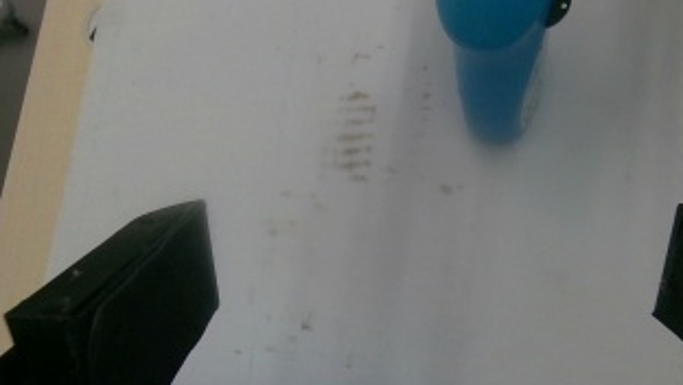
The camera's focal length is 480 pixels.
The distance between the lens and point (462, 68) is 23.4 centimeters.
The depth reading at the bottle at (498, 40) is 19.8 centimeters.
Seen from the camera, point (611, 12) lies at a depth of 33.0 centimeters.
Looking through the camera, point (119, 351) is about 6.8 centimeters away.
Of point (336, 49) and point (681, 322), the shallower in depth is point (681, 322).
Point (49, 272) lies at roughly 43.3 centimeters from the camera.
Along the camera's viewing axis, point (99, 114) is 45.2 centimeters out.
